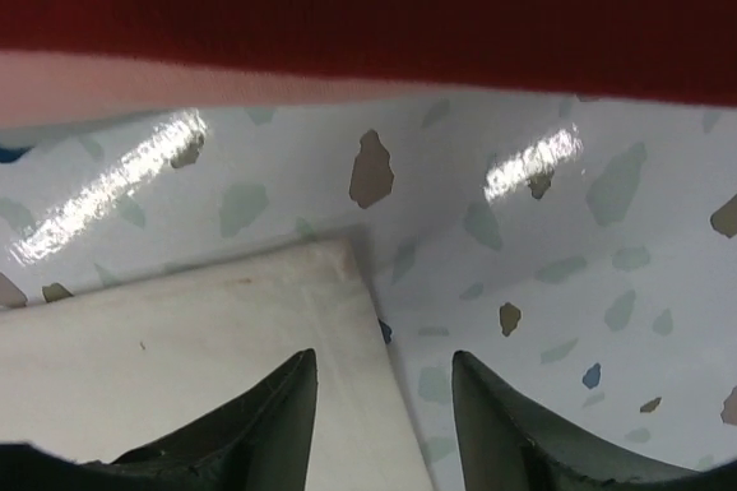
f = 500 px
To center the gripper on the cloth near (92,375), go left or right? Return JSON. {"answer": "left"}
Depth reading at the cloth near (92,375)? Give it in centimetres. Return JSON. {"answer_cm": 18.7}
